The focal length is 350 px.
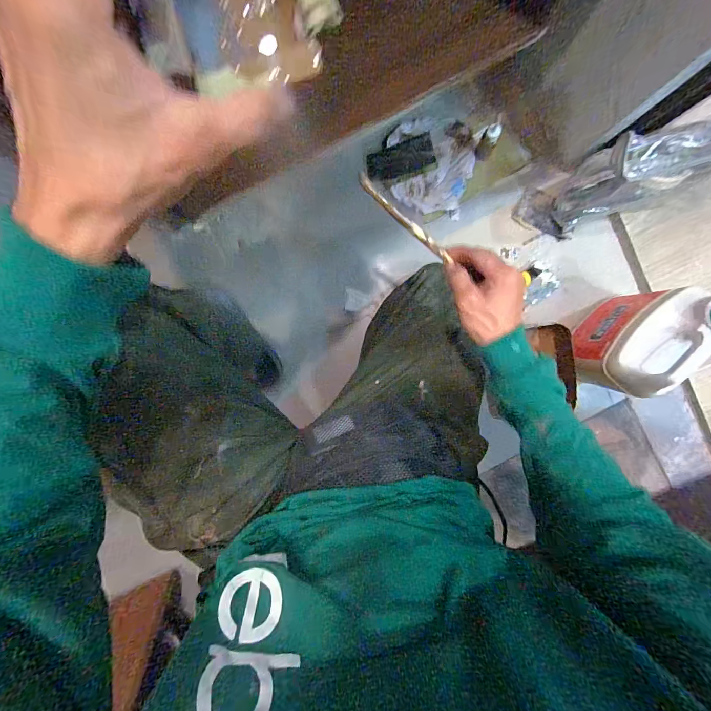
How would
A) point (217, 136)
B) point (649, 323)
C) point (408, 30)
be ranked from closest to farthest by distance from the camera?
point (217, 136) < point (649, 323) < point (408, 30)

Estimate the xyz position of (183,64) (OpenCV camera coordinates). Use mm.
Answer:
(-82, -139, 169)

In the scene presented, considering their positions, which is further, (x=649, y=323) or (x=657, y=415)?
(x=657, y=415)

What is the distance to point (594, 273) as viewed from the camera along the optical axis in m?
0.702

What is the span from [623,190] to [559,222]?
106 millimetres

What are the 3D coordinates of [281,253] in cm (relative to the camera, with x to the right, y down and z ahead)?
(-15.2, -20.8, 72.4)

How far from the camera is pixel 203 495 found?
36.2cm

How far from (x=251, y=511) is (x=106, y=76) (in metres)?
0.378

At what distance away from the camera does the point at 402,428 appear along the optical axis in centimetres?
45.3

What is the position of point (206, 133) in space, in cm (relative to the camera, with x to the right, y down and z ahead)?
(-6.7, -9.9, 15.8)

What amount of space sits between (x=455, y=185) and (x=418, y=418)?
0.482 m

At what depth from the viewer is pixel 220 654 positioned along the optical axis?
0.237 m

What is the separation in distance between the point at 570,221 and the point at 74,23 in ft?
2.434

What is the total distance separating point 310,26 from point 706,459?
3.122 ft

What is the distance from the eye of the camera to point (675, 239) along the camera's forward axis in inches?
25.13

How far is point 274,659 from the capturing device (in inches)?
9.83

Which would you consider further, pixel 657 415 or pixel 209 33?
pixel 657 415

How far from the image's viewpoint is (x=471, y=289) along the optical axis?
37.7 cm

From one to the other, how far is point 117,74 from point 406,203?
0.627 meters

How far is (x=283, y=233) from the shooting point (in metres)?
0.717

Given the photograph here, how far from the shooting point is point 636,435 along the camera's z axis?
27.83 inches

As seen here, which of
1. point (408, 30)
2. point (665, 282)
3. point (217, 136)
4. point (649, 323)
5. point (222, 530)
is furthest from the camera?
point (665, 282)

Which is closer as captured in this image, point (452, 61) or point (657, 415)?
point (452, 61)
